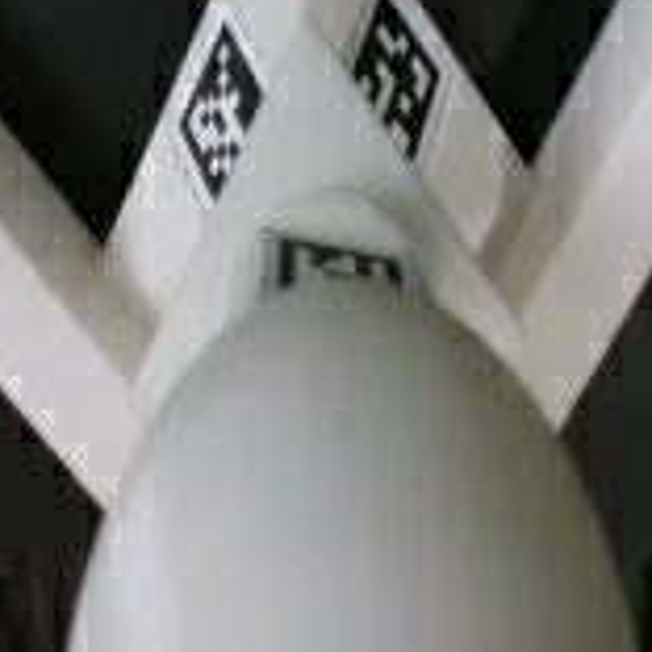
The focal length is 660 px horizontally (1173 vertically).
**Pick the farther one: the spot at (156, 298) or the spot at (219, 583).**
The spot at (156, 298)

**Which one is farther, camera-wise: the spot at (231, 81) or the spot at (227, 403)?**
The spot at (231, 81)

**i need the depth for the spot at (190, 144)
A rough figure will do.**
Roughly 17 cm

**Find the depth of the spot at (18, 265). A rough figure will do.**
Roughly 16 cm

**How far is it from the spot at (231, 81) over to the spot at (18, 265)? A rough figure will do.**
Roughly 6 cm

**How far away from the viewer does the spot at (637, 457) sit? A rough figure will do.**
Roughly 21 cm

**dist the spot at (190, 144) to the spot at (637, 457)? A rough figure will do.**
Roughly 15 cm

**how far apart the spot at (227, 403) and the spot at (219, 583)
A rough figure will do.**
Roughly 1 cm

